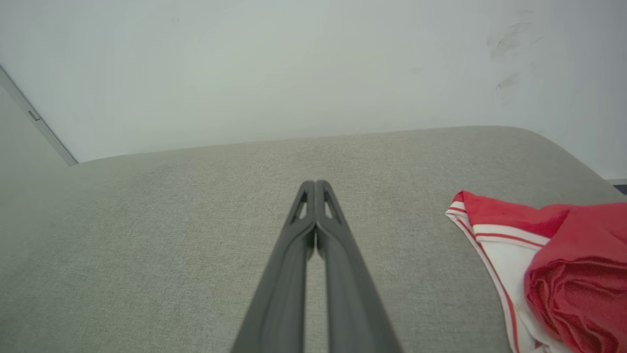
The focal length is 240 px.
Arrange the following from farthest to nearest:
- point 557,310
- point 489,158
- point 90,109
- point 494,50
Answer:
point 90,109, point 494,50, point 489,158, point 557,310

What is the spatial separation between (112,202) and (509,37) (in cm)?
84.4

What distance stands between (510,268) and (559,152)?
0.303 m

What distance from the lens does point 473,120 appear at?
24.03 inches

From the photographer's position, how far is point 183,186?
1.313 ft

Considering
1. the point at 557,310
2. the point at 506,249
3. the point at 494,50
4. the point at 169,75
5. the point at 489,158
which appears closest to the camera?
the point at 557,310

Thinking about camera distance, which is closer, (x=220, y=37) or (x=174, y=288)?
(x=174, y=288)

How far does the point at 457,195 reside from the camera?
0.276m

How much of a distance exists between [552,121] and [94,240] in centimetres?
97.4

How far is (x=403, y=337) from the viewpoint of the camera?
0.614ft

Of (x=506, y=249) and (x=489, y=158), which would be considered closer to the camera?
(x=506, y=249)

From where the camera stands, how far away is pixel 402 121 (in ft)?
2.088

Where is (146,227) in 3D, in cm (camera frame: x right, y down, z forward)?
(-22.9, 7.4, 32.6)

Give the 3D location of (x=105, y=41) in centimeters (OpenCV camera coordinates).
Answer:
(-55.4, -35.3, 61.5)

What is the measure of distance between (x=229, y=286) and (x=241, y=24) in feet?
1.848

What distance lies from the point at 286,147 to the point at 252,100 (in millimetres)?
266

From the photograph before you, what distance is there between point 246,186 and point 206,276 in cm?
14.8

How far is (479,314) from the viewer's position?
0.191m

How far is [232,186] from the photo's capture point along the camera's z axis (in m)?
0.375

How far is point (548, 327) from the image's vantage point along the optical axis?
162 millimetres

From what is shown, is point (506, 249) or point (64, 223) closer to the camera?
point (506, 249)

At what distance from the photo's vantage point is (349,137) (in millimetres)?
482

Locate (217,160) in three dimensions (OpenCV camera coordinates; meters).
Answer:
(-0.184, -0.026, 0.464)
